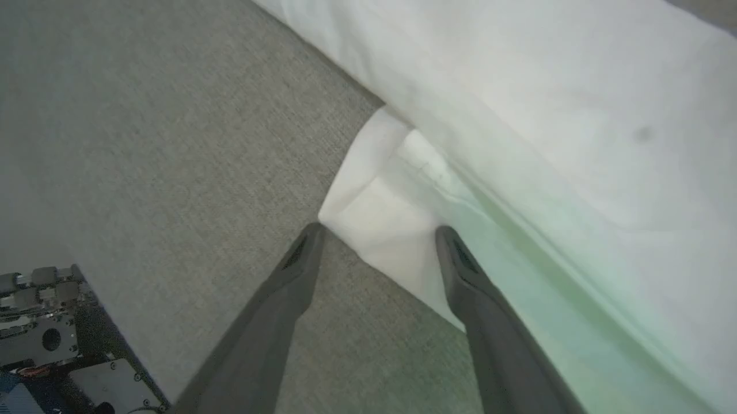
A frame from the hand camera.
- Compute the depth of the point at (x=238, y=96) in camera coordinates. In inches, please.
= 4.1
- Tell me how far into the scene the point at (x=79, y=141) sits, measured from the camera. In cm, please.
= 10.4
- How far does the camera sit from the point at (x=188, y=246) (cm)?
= 9.7
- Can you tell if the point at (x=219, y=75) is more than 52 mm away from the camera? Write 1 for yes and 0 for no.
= 1
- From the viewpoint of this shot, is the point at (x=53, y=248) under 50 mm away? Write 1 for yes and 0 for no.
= 0
